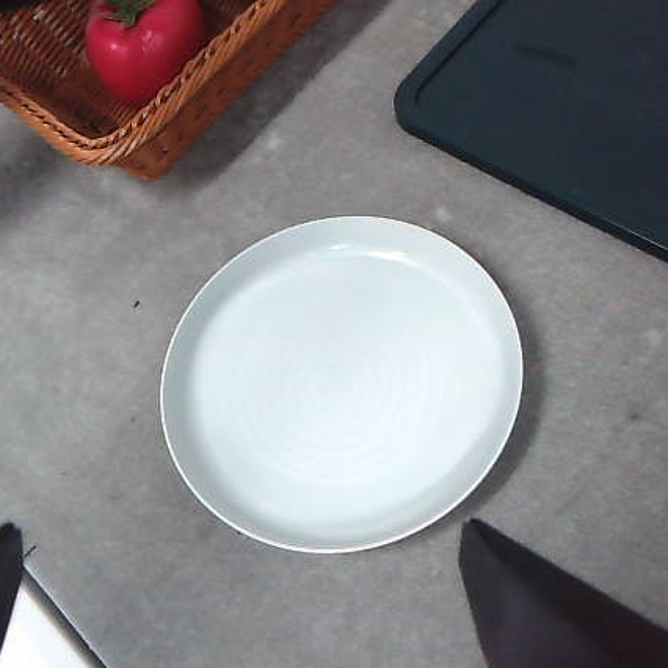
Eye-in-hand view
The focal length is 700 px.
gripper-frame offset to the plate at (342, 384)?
right by 0.053 m / down by 0.068 m / forward by 0.241 m
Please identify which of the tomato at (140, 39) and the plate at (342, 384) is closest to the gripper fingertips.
plate
